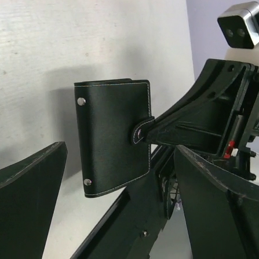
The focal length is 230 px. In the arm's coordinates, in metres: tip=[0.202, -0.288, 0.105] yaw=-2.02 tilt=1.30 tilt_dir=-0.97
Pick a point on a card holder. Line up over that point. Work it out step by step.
Card holder: at (112, 137)
Where the gripper would land: (28, 147)
Offset right in the picture ≈ 0.047 m
Offset up in the picture ≈ 0.009 m
Picture right, in the arm's axes = (cos(yaw), sin(yaw)) = (cos(-2.02), sin(-2.02)) = (-0.434, -0.901)
Picture up, in the arm's axes = (-sin(yaw), cos(yaw)) = (0.901, -0.434)
Move = offset right * picture right + offset up * picture up = 0.047 * (-0.434, -0.901) + 0.009 * (0.901, -0.434) = (-0.012, -0.046) m
Target = tip + move = (0.202, -0.288) + (-0.012, -0.046) = (0.190, -0.334) m
Distance to move = sqrt((-0.012)^2 + (-0.046)^2) = 0.048 m
Lined up already (within 0.02 m)? 0.048 >= 0.02, so no
